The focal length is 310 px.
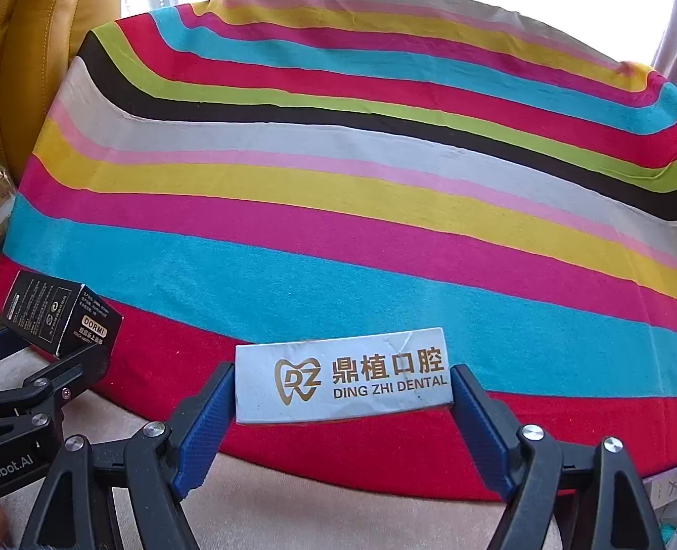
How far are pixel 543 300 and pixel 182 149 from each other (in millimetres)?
350

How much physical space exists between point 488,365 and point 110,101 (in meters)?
0.49

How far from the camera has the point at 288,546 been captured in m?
0.10

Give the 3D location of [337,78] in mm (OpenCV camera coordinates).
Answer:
(-2, -270, 367)

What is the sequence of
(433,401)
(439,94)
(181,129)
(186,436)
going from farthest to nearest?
(439,94)
(181,129)
(433,401)
(186,436)

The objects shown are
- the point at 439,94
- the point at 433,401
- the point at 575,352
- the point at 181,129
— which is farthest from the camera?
the point at 439,94

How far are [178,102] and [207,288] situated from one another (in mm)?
309

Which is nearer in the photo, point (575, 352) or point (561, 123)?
point (575, 352)

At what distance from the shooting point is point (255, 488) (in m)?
0.12

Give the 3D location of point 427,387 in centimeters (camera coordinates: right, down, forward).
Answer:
(3.1, 3.9, 10.0)

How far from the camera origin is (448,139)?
287 millimetres

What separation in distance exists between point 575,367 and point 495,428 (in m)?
0.13

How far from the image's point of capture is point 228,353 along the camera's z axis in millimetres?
158

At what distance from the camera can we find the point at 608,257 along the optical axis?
0.652 ft

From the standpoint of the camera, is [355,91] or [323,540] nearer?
[323,540]

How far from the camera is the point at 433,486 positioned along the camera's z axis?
11.7 cm

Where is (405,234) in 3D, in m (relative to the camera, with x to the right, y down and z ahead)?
(0.045, -0.028, 0.206)

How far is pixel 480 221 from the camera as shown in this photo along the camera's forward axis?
8.48 inches

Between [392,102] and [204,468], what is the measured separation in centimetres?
38.7

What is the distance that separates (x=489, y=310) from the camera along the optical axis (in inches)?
6.76

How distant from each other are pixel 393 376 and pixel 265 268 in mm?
116

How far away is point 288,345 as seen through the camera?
4.28 inches

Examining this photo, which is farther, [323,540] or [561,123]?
[561,123]
